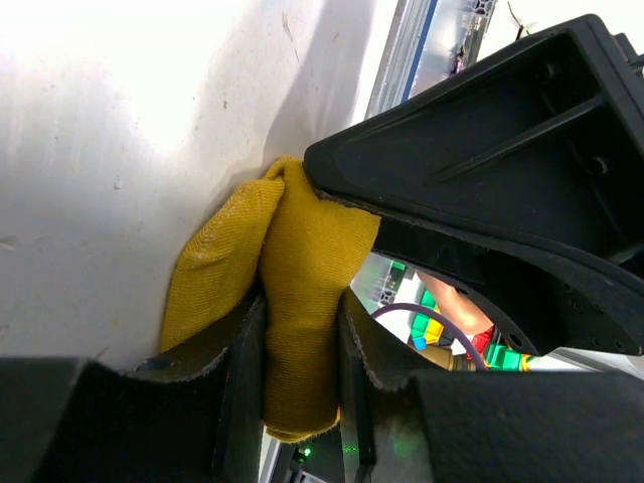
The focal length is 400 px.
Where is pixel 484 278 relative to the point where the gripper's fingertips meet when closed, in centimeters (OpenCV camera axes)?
(7.4, -0.4, 1.4)

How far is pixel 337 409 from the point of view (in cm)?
11.7

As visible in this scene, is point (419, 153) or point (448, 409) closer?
point (448, 409)

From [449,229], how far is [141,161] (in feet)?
0.260

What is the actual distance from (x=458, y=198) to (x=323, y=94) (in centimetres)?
7.0

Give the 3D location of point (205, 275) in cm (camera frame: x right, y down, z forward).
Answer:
(-2.9, 0.8, 10.1)

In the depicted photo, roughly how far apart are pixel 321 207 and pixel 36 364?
0.303 feet

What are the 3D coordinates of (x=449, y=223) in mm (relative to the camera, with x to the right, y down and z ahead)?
(35, -6, 108)

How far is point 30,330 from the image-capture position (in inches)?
2.46

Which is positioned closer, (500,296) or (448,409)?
(448,409)

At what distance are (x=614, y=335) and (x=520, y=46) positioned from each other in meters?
0.102

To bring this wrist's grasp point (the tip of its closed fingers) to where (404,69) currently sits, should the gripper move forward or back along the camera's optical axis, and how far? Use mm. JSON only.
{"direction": "forward", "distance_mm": 113}

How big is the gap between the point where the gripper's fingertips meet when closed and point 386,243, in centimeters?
3.9

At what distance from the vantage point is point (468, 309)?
894 mm

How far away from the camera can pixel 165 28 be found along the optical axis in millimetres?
68

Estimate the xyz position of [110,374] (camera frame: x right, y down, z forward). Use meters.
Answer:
(-0.021, 0.013, 0.039)

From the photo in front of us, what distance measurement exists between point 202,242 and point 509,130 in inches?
3.62

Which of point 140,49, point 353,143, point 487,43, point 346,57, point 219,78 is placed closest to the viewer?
point 140,49

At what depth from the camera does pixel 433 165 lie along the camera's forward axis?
11.2 centimetres

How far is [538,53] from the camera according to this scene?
0.110 metres

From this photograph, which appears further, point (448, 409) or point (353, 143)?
point (353, 143)

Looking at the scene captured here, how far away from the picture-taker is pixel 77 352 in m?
0.074

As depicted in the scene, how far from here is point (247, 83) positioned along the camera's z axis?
0.098 m

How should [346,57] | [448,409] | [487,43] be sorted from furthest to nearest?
[487,43]
[346,57]
[448,409]

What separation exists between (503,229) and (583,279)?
0.025 metres

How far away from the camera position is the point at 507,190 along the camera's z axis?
0.365 feet

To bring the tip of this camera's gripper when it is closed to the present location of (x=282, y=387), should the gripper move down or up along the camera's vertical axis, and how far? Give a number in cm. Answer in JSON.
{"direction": "down", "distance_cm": 2.5}
